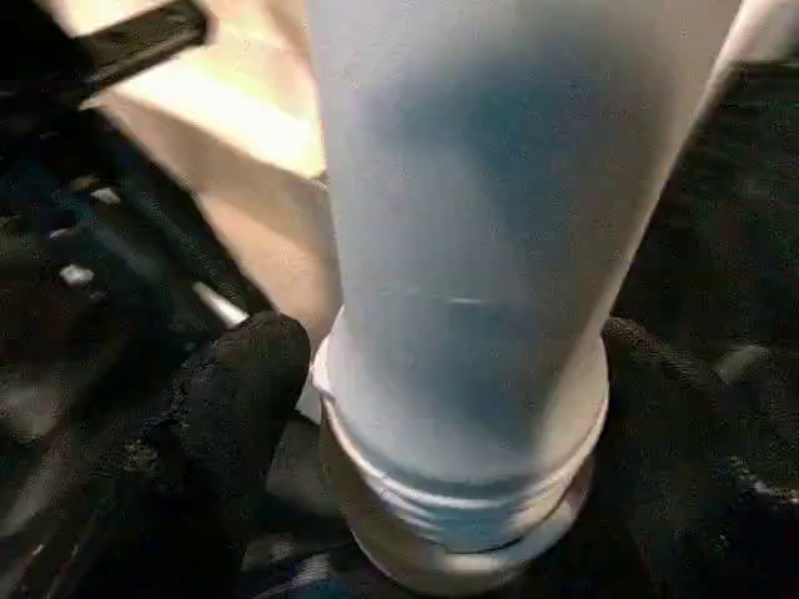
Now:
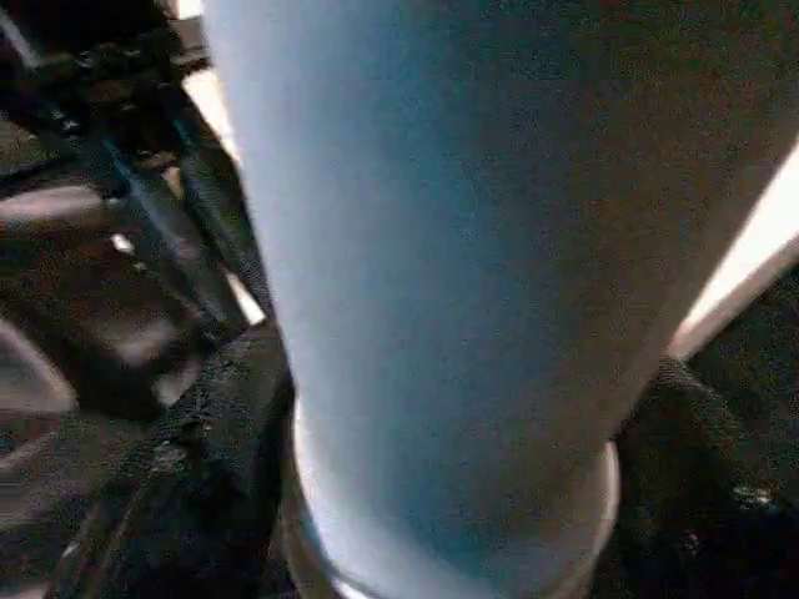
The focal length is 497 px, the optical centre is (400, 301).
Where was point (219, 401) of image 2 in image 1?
on the gripper
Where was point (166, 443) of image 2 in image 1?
on the gripper
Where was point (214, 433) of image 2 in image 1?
on the gripper
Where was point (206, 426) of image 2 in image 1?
on the gripper
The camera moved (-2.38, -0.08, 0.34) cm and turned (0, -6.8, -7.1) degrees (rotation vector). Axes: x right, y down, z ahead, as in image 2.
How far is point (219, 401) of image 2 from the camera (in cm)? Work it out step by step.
Same point in image 1: it moves with the camera, so can't triangulate
Depth by eye ≈ 7.3 cm
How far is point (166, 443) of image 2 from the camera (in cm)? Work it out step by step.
Same point in image 1: it moves with the camera, so can't triangulate
Depth by eye ≈ 6.5 cm
